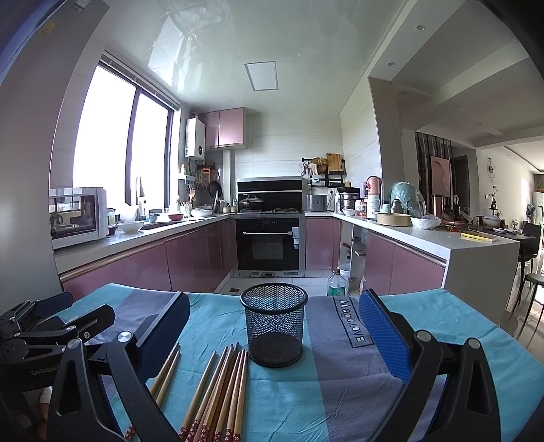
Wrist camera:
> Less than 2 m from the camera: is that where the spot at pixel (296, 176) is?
No.
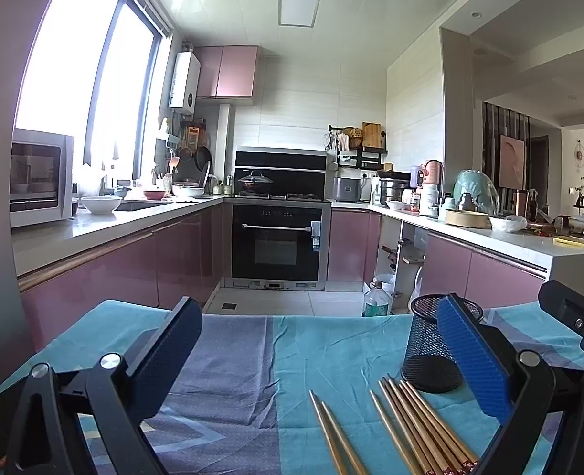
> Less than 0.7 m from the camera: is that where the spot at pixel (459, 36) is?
No.
